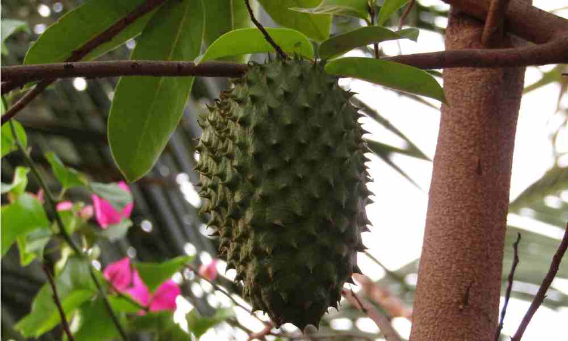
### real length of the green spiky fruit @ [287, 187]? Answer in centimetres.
17.9 cm

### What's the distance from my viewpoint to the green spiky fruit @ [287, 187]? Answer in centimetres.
74.4 cm

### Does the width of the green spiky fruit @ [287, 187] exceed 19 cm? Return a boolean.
false

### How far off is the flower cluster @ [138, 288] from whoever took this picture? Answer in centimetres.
117.5 cm

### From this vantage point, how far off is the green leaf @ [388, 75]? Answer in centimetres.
75.3 cm

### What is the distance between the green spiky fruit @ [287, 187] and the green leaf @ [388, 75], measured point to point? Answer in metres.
0.101 m

